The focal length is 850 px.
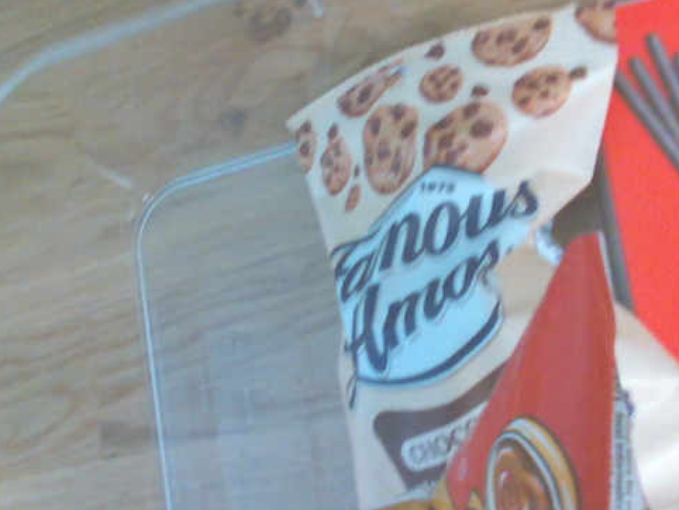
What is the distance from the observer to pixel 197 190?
1.017ft

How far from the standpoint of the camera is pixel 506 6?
0.29m

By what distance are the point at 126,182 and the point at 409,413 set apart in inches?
6.09

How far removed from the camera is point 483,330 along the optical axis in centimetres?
21.6

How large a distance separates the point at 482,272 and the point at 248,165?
0.379ft

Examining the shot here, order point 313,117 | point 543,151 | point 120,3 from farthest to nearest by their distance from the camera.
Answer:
point 120,3 → point 313,117 → point 543,151

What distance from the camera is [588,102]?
232mm

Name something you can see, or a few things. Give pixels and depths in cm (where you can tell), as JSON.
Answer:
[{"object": "chip bag", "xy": [534, 479]}, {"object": "cookie packet", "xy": [435, 269], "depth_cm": 22.7}]

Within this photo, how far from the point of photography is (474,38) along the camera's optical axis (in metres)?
0.25

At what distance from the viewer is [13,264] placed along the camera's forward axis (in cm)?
32.4

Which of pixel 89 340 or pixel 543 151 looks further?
pixel 89 340

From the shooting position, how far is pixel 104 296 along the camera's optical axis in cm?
31.1

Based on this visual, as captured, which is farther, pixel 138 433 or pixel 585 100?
pixel 138 433

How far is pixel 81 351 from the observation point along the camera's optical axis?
309mm

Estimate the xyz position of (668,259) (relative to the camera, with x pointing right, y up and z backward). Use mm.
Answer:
(87, -1, -229)

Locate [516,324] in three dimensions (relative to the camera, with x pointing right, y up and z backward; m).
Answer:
(0.044, -0.017, -0.214)

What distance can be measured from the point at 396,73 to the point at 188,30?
105 mm

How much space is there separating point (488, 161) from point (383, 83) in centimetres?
4.6
